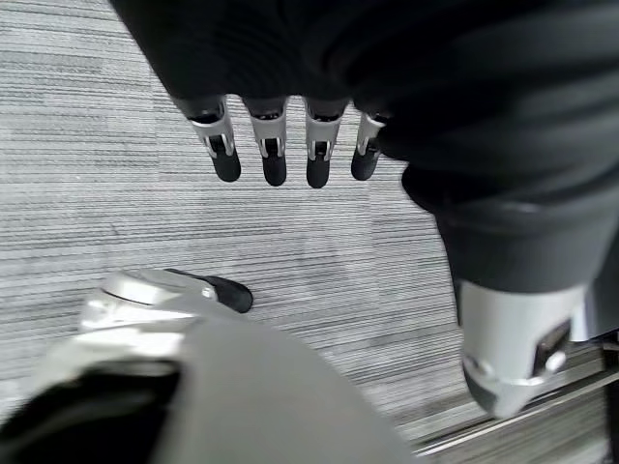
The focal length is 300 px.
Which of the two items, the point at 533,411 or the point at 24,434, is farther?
the point at 533,411

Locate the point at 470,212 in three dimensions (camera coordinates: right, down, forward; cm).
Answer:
(3.1, -0.7, 6.1)

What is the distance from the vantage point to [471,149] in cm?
5.3

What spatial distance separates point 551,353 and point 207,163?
63.6cm

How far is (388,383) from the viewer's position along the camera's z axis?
0.731 meters

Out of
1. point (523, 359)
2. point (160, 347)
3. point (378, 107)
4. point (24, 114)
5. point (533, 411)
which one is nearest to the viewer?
point (378, 107)

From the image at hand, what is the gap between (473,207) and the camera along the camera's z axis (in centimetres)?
6.0

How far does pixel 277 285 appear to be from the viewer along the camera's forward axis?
2.132 feet

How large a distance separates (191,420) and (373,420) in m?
0.061

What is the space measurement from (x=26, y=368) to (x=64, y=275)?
16.3 cm

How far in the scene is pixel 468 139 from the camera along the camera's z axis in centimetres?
5.2

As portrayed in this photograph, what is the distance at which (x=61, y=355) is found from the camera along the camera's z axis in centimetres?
11.7

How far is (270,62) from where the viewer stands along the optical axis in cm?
7.0

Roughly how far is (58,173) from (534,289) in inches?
27.41

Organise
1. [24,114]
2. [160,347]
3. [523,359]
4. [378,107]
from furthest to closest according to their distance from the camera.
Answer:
[24,114], [160,347], [523,359], [378,107]

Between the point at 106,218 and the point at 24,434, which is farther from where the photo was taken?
the point at 106,218

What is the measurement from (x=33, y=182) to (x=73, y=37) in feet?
0.905

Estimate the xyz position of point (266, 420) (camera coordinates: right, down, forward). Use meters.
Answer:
(-0.016, 0.055, 0.097)

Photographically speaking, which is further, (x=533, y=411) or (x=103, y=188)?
(x=533, y=411)

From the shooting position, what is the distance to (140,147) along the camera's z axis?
57.6 cm

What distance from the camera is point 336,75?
6.3cm

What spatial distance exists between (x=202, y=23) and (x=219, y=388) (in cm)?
10.6

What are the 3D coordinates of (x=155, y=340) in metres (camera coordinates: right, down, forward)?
(-0.066, 0.037, 0.124)
